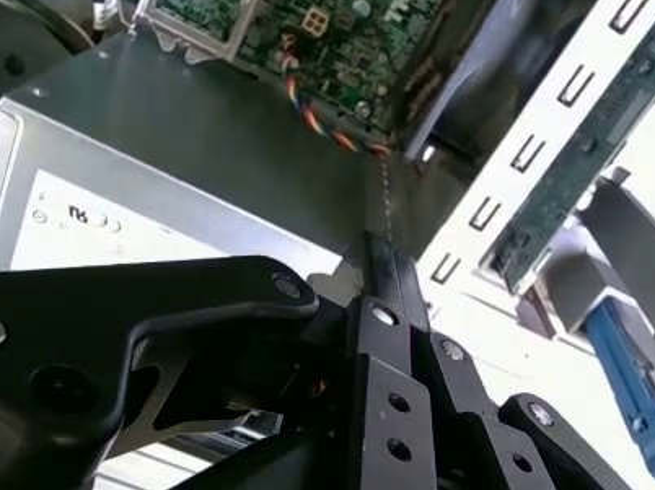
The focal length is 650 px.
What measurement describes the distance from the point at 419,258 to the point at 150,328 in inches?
5.18

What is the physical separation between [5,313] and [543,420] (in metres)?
0.09

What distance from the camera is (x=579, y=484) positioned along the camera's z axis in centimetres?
10.0

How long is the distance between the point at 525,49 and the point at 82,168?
0.14 meters

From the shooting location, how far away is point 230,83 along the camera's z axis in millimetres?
316

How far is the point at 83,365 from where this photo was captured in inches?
2.91

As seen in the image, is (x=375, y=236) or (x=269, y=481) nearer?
(x=269, y=481)

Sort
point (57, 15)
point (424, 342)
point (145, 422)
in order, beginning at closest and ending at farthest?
point (145, 422), point (424, 342), point (57, 15)

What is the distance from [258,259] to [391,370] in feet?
0.11

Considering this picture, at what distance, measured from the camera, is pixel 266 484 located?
7.5cm

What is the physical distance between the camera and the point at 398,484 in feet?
0.24

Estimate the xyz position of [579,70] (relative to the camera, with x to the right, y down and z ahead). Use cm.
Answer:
(6.8, -4.7, 17.6)

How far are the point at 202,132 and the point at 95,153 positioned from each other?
5.3 cm

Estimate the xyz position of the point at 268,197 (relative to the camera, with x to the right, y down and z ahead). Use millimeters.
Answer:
(-21, -17, 235)

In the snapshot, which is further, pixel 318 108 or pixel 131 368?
pixel 318 108

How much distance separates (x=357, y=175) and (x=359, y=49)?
73mm

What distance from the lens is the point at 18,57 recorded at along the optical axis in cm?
35.1

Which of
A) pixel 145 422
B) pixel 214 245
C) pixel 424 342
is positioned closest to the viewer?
pixel 145 422

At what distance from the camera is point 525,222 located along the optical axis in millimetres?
333

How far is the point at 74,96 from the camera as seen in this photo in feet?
0.74

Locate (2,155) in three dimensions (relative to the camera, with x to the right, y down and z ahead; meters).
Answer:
(-0.104, -0.029, 0.212)

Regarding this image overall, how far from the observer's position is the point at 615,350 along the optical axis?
0.33 metres

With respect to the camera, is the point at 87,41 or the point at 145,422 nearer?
the point at 145,422
